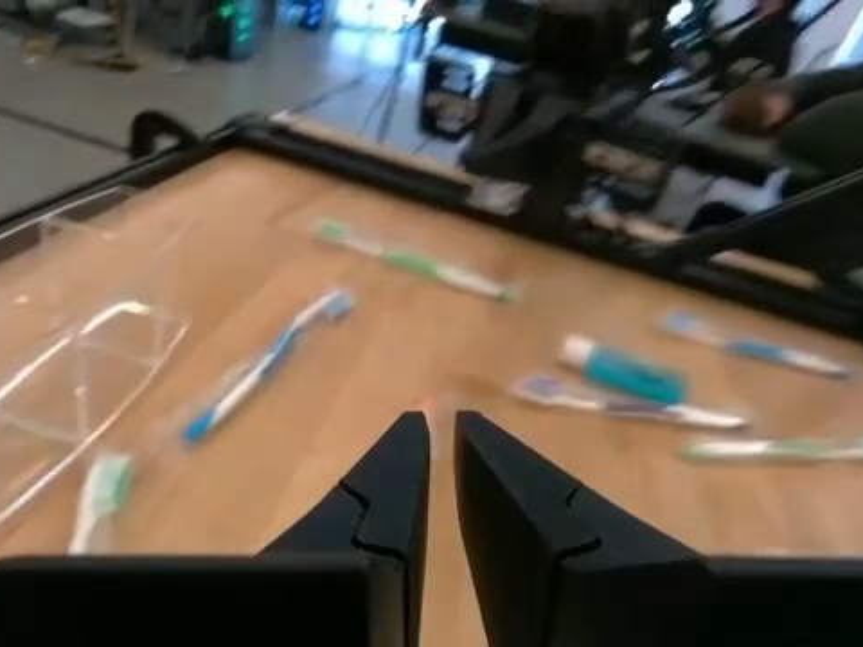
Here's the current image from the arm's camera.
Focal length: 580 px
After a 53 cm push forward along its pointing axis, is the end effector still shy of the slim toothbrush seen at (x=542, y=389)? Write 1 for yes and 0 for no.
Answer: 0
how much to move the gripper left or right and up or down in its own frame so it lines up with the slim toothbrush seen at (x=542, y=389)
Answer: Right by 9.9 cm, down by 12.3 cm
